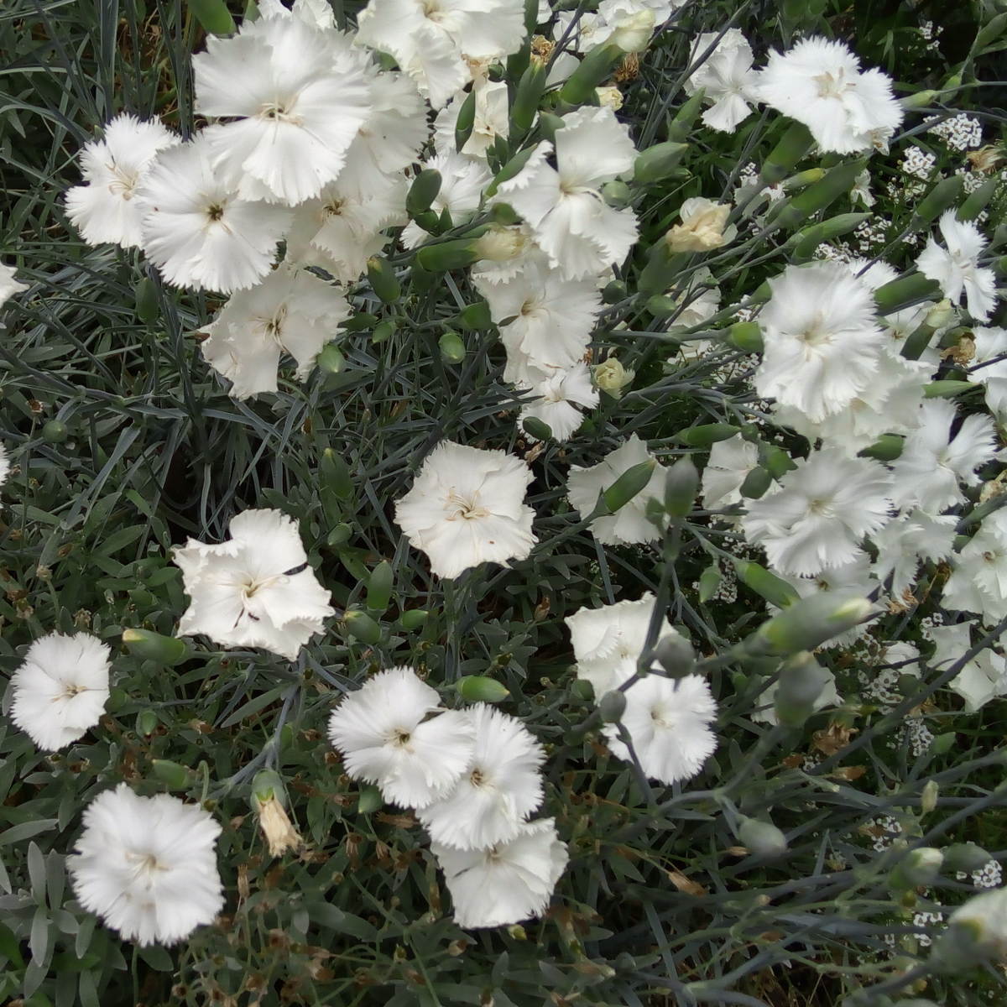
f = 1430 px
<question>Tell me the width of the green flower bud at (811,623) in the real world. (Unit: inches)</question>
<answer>Approximately 0.5 inches</answer>
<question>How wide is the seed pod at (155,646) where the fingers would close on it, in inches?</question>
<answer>Approximately 0.3 inches</answer>
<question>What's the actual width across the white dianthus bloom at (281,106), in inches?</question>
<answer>Approximately 1.8 inches</answer>
